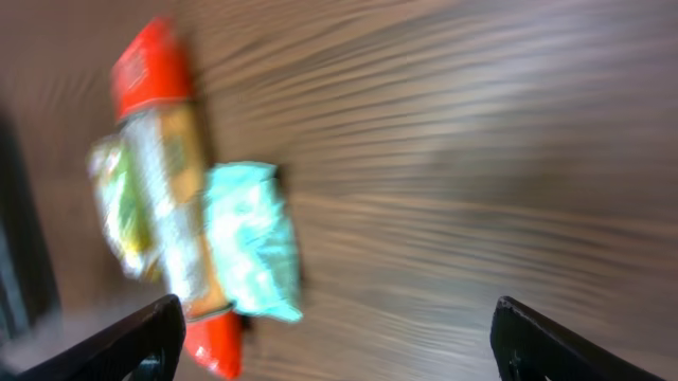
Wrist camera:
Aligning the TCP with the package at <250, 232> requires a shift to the left.
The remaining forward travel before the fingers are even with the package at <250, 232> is 160 mm.
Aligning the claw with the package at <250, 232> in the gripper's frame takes 68 mm left and 73 mm down.
